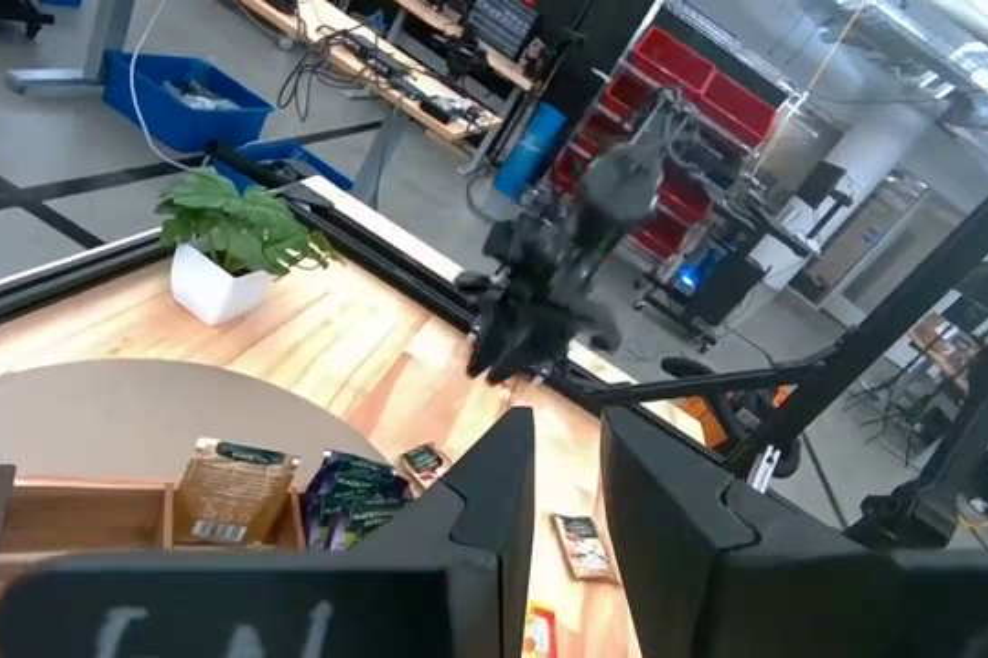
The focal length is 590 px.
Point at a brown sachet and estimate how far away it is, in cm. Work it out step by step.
Position in the image: (236, 481)
Edge pixels: (178, 487), (282, 507)
Span in pixels = √((282 − 178)² + (507 − 487)²) = 106 px
True span ≈ 6.7 cm
Depth = focal length × true span ÷ span in pixels = 590 × 6.7 ÷ 106 = 37.3 cm
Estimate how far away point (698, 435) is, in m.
0.932
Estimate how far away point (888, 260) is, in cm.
466.1
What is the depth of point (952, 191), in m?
4.450
